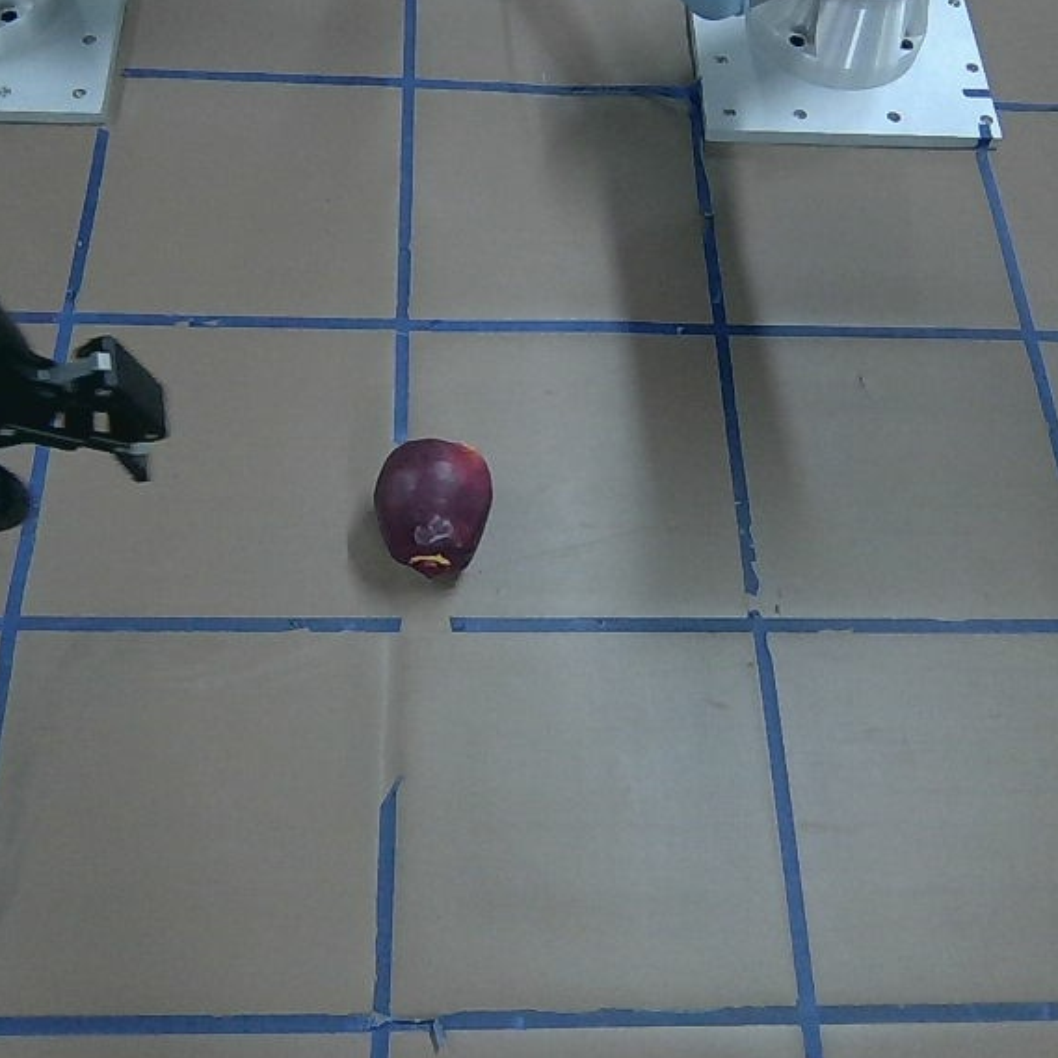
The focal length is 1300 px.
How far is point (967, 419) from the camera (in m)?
0.952
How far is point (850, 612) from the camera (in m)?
0.872
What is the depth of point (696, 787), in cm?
80.7
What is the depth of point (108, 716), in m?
0.815
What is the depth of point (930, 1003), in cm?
75.1
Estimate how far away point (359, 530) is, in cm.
88.1
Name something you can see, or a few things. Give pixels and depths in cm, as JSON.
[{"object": "dark red apple", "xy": [430, 495], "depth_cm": 82.8}]
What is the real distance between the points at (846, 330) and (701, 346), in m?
0.113
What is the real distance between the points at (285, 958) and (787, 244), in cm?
64.0
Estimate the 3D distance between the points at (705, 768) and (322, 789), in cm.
23.9
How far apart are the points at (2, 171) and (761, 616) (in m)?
0.679
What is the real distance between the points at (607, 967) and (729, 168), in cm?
62.7
